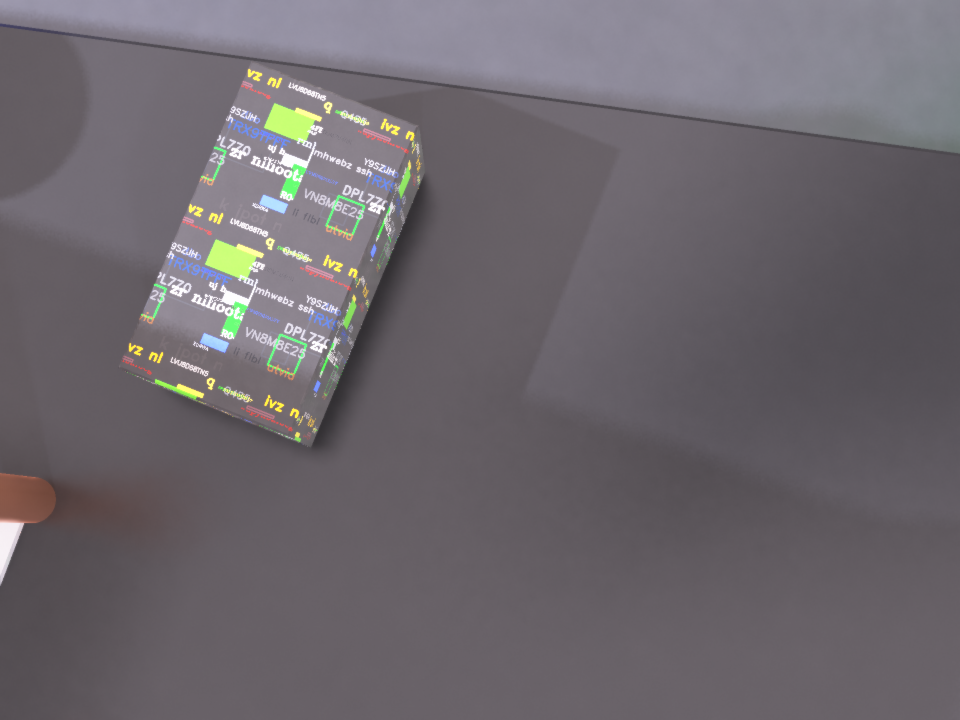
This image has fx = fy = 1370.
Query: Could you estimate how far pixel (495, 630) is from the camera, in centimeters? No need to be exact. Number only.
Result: 57
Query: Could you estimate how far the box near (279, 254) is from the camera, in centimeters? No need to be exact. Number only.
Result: 52
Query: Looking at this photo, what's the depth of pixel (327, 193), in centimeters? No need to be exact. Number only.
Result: 52
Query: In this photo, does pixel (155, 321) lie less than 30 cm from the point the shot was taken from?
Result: no
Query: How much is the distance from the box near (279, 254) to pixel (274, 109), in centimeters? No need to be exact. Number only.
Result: 6
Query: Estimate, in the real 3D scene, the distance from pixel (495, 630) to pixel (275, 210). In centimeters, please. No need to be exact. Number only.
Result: 20
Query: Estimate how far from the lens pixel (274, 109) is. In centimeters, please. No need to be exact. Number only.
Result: 53
